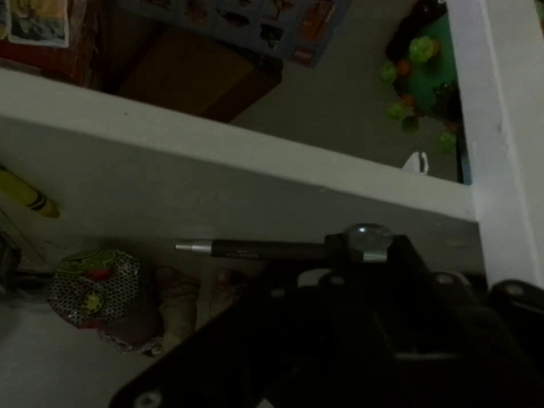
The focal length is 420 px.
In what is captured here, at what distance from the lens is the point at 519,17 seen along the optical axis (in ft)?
0.780

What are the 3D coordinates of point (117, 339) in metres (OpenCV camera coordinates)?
(-0.118, 0.103, 0.323)

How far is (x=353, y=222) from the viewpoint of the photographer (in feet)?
0.712

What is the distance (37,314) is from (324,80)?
16.93 inches

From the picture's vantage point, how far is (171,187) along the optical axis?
195 millimetres

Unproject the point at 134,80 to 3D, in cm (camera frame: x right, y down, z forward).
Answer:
(-16.3, -14.7, 50.6)

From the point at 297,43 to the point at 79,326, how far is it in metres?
0.301

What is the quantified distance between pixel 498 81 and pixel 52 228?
0.859ft

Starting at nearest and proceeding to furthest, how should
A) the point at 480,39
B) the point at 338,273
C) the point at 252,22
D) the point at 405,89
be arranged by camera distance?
the point at 338,273 < the point at 480,39 < the point at 252,22 < the point at 405,89

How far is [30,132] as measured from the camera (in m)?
0.164

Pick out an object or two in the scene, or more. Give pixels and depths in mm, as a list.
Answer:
- shelf [166, 209]: 219 mm
- blue-grey printed carton [246, 25]: 380 mm

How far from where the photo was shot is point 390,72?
16.99 inches

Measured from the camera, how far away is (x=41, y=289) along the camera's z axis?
0.349 metres

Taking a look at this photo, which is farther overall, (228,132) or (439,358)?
(228,132)

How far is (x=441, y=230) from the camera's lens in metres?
0.218

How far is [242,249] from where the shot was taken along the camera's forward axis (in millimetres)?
246

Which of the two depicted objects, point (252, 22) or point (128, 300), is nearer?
point (128, 300)

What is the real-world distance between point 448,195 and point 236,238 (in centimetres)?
12.1
